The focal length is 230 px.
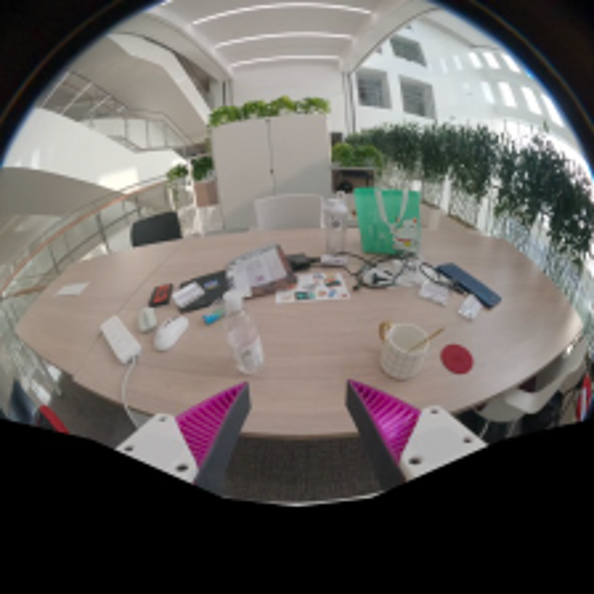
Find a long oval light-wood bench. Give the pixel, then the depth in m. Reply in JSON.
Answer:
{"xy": [319, 385], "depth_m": 0.408}

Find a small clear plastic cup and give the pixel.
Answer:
(245, 346)

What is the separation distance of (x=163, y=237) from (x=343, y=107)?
23.903 feet

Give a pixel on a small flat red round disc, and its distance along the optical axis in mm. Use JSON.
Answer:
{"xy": [457, 356], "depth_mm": 420}

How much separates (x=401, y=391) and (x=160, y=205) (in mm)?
5494

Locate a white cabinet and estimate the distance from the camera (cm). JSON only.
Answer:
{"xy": [266, 165], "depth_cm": 265.3}

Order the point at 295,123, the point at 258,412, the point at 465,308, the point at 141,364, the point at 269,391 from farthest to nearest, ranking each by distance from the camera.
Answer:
1. the point at 295,123
2. the point at 465,308
3. the point at 141,364
4. the point at 269,391
5. the point at 258,412

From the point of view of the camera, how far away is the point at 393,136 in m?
3.378

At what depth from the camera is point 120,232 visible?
11.685 ft

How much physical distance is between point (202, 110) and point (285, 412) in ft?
23.910

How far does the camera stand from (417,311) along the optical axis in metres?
0.568

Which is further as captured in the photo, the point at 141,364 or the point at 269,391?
the point at 141,364

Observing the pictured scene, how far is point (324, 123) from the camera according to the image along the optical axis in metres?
2.327

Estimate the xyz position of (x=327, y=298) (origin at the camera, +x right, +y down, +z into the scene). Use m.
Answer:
(0.081, 0.007, 0.642)

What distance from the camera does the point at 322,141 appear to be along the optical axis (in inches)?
97.79

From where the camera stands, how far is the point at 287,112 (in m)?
2.320

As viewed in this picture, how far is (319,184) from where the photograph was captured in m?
2.829

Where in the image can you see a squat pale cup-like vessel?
(404, 346)

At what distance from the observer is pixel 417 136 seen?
2.797m

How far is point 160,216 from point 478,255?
2065mm

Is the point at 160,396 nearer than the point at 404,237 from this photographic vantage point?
Yes

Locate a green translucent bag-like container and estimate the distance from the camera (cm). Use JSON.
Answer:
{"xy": [388, 216], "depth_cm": 76.8}

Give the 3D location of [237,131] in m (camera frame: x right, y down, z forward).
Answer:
(-0.783, -2.106, 2.332)
